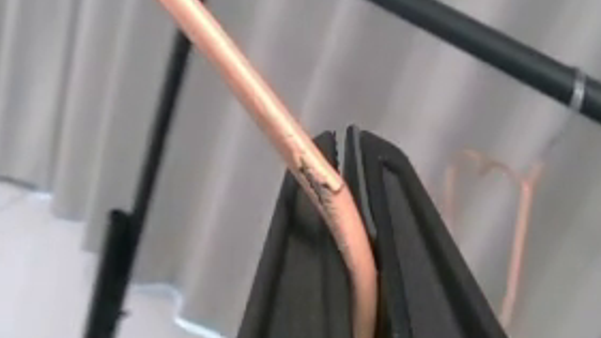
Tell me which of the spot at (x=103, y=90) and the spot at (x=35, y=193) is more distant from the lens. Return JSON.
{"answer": "spot at (x=35, y=193)"}

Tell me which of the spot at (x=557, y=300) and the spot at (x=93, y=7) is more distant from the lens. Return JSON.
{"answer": "spot at (x=93, y=7)"}

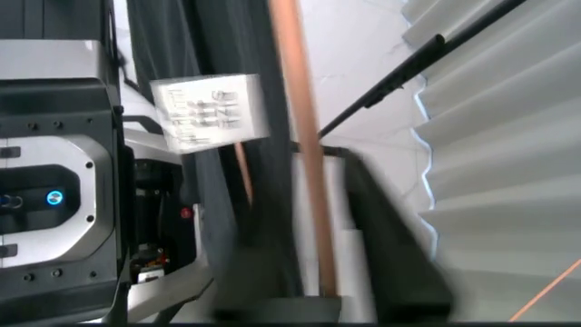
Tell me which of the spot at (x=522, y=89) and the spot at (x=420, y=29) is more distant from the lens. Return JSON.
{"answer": "spot at (x=420, y=29)"}

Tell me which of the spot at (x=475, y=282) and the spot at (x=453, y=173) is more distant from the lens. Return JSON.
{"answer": "spot at (x=453, y=173)"}

